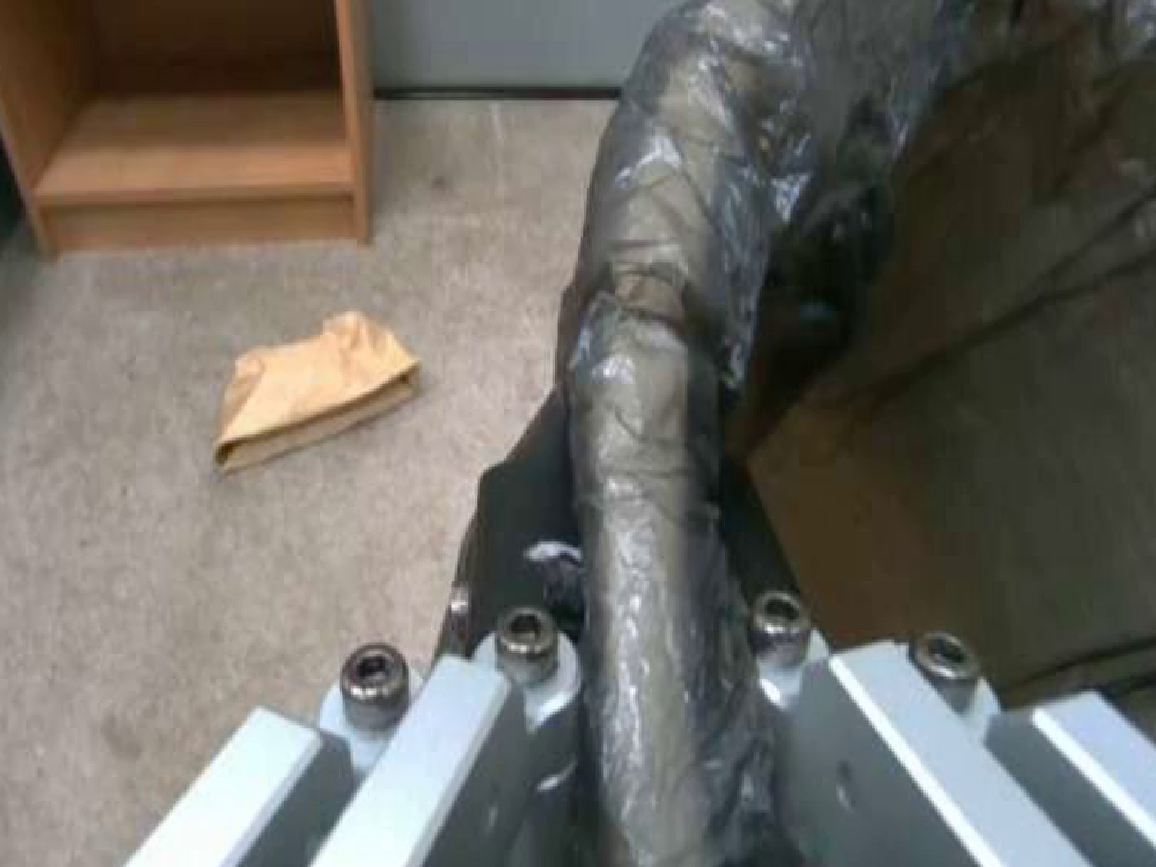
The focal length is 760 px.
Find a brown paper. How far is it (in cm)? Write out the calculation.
Position in the image: (298, 394)
Edges: (221, 420), (403, 348)
Apparent span = sqrt((403 - 221)^2 + (420 - 348)^2) = 196 px
Actual span ≈ 17.8 cm
Distance from the camera = focal length * actual span / apparent span = 760 * 17.8 / 196 = 69.0 cm
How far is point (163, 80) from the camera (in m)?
1.011
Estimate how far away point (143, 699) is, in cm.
57.6
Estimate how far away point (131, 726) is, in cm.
56.4
